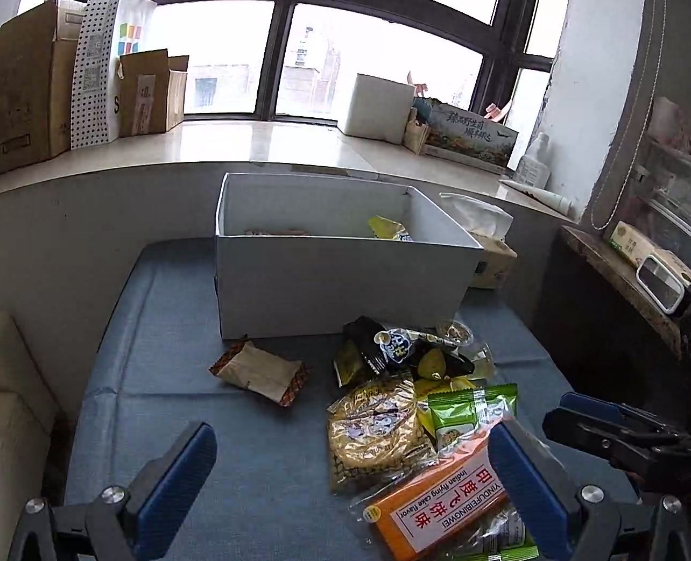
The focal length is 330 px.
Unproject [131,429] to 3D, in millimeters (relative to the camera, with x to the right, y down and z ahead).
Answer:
(-187, 120, 219)

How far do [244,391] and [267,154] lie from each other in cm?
39.1

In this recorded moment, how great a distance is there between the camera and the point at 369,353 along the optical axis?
0.289 metres

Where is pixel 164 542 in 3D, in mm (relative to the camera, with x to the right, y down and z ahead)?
(-49, 66, 56)

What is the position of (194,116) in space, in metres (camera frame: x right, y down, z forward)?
(-0.453, -0.512, 0.840)

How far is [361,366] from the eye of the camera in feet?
0.956

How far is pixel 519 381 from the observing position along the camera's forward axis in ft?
1.167

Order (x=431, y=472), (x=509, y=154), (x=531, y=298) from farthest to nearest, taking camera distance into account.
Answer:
1. (x=509, y=154)
2. (x=531, y=298)
3. (x=431, y=472)

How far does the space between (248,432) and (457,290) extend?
28.4cm

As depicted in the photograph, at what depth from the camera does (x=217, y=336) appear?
0.335 metres

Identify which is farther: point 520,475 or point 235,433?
point 235,433

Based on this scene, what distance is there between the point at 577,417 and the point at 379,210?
0.437 meters

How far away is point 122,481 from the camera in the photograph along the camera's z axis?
0.588ft

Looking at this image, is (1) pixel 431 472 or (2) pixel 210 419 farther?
(2) pixel 210 419

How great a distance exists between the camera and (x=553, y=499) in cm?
5.7

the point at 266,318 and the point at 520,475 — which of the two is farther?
the point at 266,318

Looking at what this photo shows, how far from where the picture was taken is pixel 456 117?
2.553 ft

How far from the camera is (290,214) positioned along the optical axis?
48.7 centimetres

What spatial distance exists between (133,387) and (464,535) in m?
0.311

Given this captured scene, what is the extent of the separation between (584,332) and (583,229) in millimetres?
515

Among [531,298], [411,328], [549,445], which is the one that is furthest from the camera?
[531,298]

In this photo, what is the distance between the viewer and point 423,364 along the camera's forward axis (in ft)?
0.981

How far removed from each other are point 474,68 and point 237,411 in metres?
1.264
